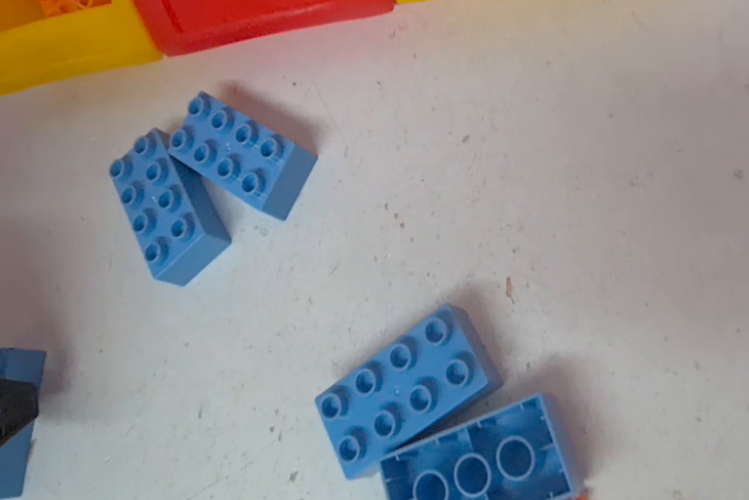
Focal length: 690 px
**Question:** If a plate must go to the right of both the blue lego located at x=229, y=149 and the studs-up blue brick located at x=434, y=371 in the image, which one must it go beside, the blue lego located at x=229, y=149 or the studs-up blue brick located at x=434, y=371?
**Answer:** The studs-up blue brick

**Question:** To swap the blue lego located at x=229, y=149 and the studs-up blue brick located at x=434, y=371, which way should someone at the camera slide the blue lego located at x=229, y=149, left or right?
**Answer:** Right

